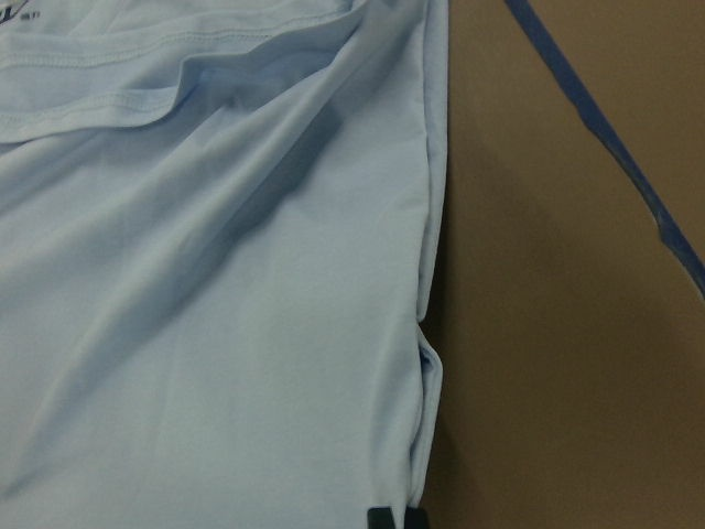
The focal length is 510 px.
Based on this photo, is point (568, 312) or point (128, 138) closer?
point (568, 312)

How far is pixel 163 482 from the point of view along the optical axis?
25.2cm

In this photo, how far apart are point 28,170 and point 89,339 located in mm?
110

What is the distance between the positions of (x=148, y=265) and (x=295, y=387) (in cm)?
10.6

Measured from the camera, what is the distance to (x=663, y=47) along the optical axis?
247mm

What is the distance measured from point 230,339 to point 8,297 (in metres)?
0.140

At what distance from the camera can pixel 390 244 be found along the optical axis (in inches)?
9.73

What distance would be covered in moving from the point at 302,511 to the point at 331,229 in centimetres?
13.3

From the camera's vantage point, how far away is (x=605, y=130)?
247 millimetres

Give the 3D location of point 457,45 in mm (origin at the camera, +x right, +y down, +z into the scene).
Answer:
(55, -114, 268)

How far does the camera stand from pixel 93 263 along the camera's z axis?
28.7cm

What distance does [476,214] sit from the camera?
253 millimetres

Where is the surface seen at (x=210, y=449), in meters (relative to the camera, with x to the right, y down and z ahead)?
(-0.070, 0.091, 0.250)

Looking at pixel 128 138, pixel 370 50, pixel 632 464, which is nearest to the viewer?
pixel 632 464

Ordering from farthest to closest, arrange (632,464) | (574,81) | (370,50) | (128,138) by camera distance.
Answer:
(128,138), (370,50), (574,81), (632,464)

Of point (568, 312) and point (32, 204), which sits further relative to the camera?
point (32, 204)

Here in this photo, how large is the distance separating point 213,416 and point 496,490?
0.141 m

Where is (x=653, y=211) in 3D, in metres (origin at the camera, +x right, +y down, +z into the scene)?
(0.140, -0.024, 0.237)

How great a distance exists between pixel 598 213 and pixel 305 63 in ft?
0.560

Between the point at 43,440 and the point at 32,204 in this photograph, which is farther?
the point at 32,204

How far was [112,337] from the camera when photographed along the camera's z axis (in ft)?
0.905

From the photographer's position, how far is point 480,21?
26.7 centimetres

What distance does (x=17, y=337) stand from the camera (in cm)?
29.1
